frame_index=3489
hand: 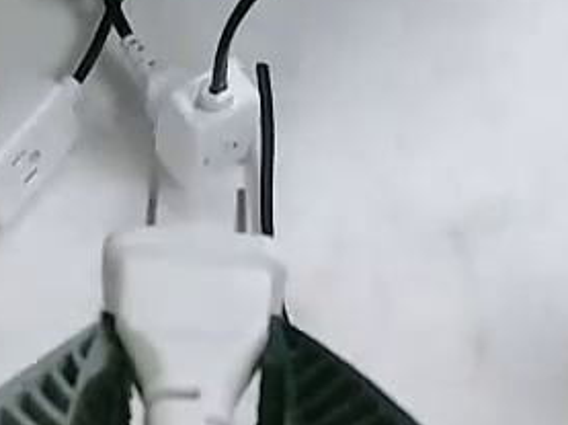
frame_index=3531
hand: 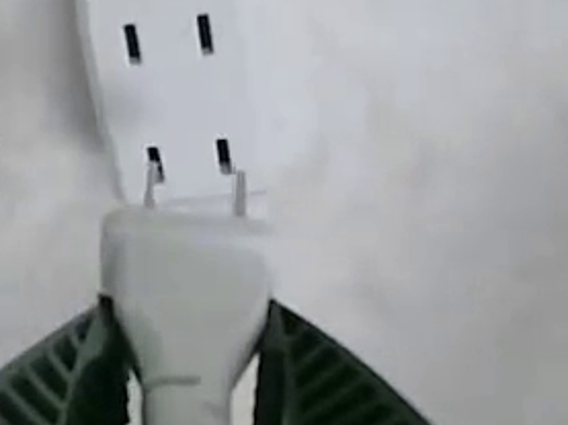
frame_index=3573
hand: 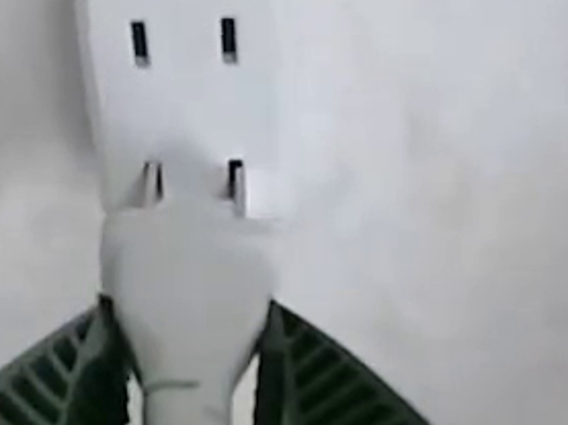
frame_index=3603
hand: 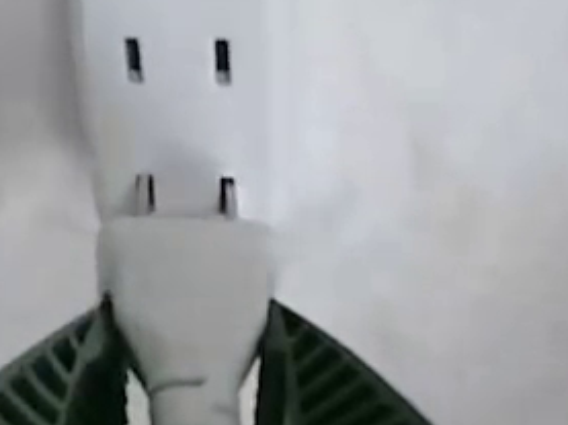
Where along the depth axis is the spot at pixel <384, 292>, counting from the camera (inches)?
Roughly 7.9 inches.

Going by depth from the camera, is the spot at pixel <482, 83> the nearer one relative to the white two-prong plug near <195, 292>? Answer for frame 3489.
Nope.

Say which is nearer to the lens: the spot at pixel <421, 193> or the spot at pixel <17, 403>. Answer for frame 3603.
The spot at pixel <17, 403>.

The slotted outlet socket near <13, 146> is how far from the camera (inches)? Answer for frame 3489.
Roughly 12.1 inches.

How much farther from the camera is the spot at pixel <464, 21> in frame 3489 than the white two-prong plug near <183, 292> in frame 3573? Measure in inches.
10.1 inches.

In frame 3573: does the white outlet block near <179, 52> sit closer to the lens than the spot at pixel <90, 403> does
Nope.

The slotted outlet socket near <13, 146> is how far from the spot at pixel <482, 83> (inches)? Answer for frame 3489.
Roughly 7.1 inches.

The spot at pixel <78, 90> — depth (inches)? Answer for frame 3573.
Roughly 6.0 inches.

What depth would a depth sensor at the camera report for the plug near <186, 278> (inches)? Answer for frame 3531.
Roughly 4.8 inches.

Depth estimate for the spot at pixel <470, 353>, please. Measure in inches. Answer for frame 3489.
Roughly 12.6 inches.

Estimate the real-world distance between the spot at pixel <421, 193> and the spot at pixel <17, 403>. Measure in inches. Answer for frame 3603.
Roughly 4.1 inches.

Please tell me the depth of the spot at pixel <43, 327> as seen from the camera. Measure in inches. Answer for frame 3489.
Roughly 12.3 inches.

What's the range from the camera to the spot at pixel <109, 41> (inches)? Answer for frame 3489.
Roughly 14.3 inches.

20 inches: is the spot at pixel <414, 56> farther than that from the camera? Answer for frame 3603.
Nope.

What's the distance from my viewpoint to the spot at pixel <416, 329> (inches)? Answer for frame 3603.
Roughly 8.1 inches.

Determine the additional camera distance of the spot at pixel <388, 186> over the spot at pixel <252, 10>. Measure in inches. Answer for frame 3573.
Roughly 1.3 inches.

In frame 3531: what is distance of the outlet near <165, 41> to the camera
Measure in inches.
Roughly 6.7 inches.

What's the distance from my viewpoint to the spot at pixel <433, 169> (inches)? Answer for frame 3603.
Roughly 7.3 inches.

